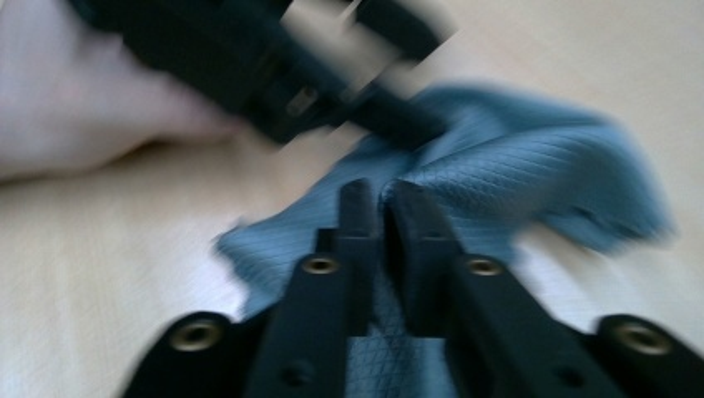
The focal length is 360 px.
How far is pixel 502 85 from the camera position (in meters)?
0.169

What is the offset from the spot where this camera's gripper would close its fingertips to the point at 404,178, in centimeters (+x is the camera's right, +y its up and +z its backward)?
(0.8, 1.5, -0.4)

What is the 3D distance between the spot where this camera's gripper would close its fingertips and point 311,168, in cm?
5.8

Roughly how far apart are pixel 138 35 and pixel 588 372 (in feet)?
0.379

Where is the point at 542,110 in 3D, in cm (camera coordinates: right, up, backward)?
(6.5, 3.1, -12.2)

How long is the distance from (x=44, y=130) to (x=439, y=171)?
0.478 ft

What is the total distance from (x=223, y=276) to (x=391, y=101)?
91 millimetres

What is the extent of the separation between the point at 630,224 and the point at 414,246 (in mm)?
85

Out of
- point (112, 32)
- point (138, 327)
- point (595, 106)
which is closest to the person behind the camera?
point (112, 32)

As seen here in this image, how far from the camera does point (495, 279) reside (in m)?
0.066

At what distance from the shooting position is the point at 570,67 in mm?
168

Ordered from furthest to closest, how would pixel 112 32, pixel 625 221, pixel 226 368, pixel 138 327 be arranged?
1. pixel 138 327
2. pixel 625 221
3. pixel 112 32
4. pixel 226 368

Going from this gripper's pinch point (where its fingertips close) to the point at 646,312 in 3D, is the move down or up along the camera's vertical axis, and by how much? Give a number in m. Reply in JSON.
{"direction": "down", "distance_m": 0.030}

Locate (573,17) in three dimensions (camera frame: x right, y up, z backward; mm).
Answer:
(113, 93, -181)

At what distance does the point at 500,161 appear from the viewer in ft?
0.340

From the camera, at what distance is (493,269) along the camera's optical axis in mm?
70

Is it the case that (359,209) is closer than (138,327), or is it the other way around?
(359,209)

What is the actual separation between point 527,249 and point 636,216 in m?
0.033

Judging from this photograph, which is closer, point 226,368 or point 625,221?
point 226,368

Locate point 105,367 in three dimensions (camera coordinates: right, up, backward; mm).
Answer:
(-90, -61, -131)

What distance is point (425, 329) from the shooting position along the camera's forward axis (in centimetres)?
7.7

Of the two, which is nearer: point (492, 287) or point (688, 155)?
point (492, 287)

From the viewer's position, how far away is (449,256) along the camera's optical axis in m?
0.076

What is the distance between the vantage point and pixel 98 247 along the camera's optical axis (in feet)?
0.500

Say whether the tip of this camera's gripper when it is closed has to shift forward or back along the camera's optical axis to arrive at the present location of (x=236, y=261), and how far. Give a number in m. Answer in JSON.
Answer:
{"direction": "forward", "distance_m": 0.023}

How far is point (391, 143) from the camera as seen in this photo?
130 mm

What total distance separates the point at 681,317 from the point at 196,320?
0.149 meters
